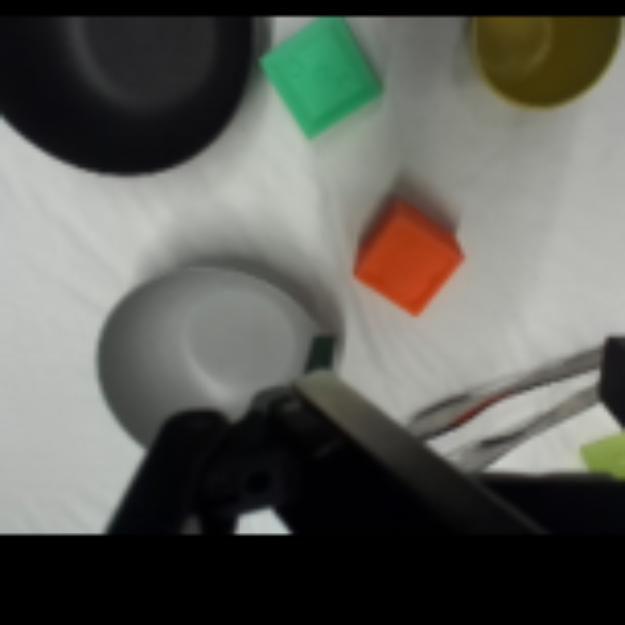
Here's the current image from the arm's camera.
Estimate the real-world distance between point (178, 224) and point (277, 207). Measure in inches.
3.1 inches
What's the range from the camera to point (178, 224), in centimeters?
39.8 centimeters
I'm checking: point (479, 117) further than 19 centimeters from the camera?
yes
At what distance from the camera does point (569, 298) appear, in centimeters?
37.6 centimeters
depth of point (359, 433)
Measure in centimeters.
9.0 centimeters
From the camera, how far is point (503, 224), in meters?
0.360 meters
